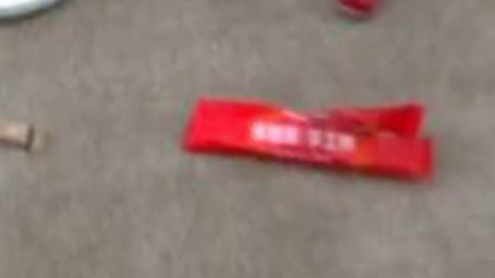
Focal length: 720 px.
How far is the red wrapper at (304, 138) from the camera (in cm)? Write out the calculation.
Physical span ≈ 23.1 cm
Edge pixels: (186, 135), (431, 143)
Apparent span = √((431 - 186)² + (143 - 135)²) = 245 px
Depth = focal length × physical span / apparent span = 720 × 23.1 / 245 = 67.9 cm
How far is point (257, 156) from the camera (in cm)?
71.0
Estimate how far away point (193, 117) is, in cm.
73.7
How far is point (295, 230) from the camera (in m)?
0.65
